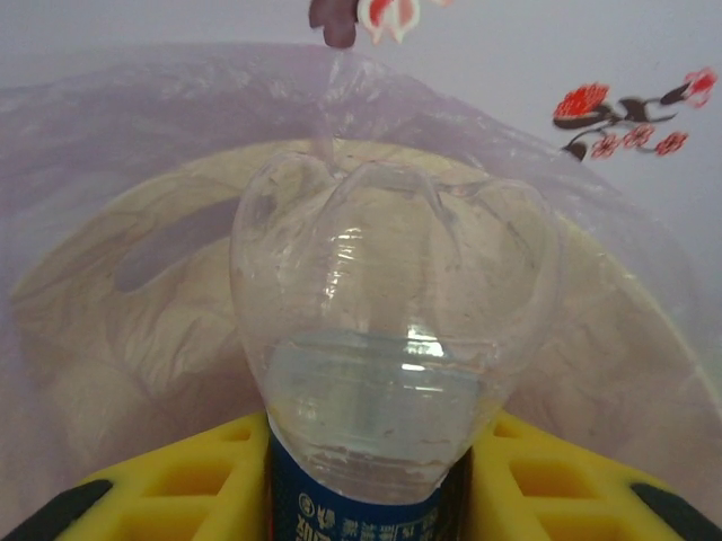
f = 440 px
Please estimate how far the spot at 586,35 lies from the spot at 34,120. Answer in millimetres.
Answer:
312 millimetres.
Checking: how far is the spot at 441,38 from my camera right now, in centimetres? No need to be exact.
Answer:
24 centimetres.
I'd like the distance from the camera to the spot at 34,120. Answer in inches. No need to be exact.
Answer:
10 inches.
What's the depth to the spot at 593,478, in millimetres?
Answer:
66 millimetres.
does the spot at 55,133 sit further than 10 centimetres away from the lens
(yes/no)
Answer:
Yes.
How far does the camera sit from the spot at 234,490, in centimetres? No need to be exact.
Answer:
6 centimetres.
